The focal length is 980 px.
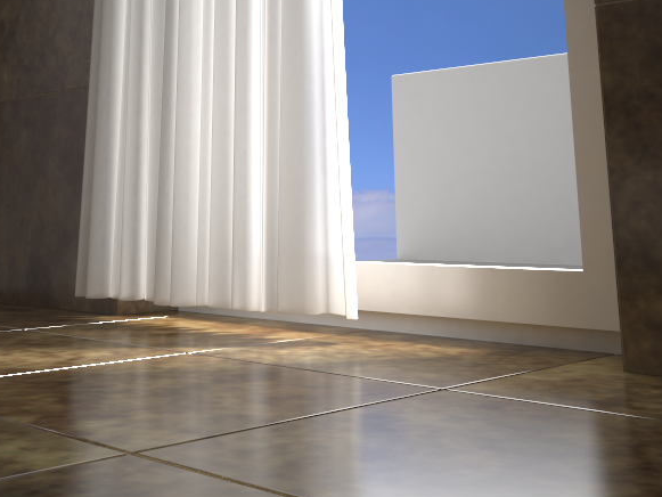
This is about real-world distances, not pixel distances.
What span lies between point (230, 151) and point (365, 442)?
677mm

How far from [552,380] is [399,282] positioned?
376 mm

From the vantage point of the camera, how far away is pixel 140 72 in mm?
1420

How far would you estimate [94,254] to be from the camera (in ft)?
4.82

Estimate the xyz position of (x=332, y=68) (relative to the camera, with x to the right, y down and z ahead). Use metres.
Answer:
(0.00, -0.22, 1.24)

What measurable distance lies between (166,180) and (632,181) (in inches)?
25.4

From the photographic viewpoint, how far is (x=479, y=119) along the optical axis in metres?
4.13

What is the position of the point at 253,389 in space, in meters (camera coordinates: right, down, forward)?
(-0.07, 0.12, 0.90)

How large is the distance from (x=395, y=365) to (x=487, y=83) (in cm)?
319

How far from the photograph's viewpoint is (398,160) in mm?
4411

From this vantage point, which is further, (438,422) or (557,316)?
(557,316)

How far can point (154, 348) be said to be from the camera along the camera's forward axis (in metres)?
1.17

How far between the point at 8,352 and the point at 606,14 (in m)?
0.73

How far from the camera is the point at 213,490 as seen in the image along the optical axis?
1.89 ft

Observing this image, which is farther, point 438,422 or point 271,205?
point 271,205

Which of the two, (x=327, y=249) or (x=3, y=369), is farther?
(x=327, y=249)

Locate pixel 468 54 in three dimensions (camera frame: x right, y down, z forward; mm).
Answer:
(2186, -3002, 15435)

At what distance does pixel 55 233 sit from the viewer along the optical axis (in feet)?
5.43

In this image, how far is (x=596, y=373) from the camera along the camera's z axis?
1007 millimetres

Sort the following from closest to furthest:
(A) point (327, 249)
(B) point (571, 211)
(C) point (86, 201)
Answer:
(A) point (327, 249), (C) point (86, 201), (B) point (571, 211)

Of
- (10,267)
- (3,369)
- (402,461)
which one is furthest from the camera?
(10,267)

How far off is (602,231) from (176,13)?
2.14ft

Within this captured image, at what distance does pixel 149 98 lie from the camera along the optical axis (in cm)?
141
